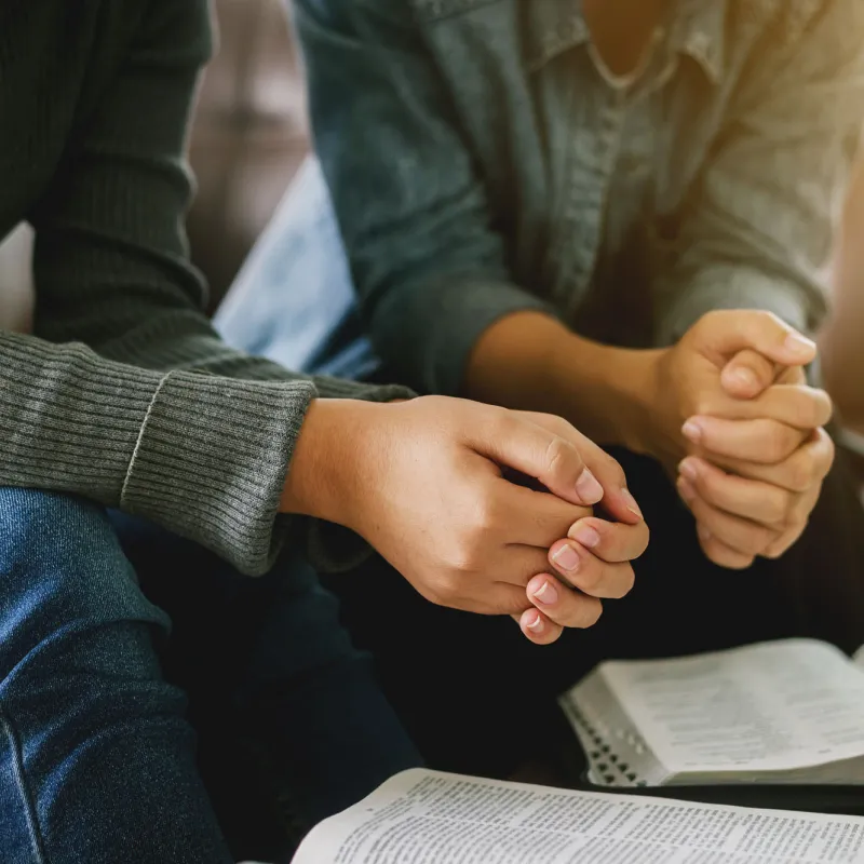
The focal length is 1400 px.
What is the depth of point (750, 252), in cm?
101.0
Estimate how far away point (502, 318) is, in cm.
94.8
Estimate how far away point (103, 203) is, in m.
0.88
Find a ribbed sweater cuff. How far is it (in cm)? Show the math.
Pixel: (218, 462)
Endpoints: (207, 544), (227, 378)
Apparent size = sqrt((227 - 207)**2 + (544 - 378)**2) = 167 px
Real size ~ 8.5 cm
Distance = focal length * real size / apparent size = 1400 * 8.5 / 167 = 71.3 cm
